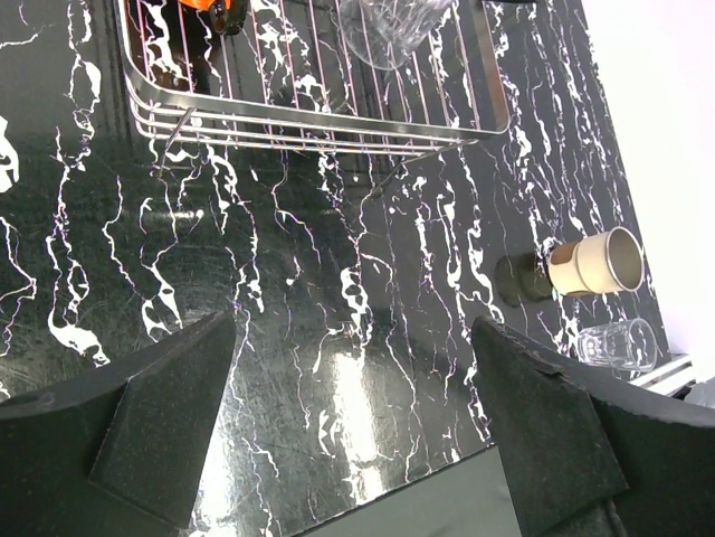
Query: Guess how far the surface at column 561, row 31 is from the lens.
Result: 693mm
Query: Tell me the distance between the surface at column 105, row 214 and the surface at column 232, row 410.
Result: 169mm
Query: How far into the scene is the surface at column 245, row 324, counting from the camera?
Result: 344mm
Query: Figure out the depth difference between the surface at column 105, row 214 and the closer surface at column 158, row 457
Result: 211mm
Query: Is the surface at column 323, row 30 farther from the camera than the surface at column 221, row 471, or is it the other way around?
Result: The surface at column 323, row 30
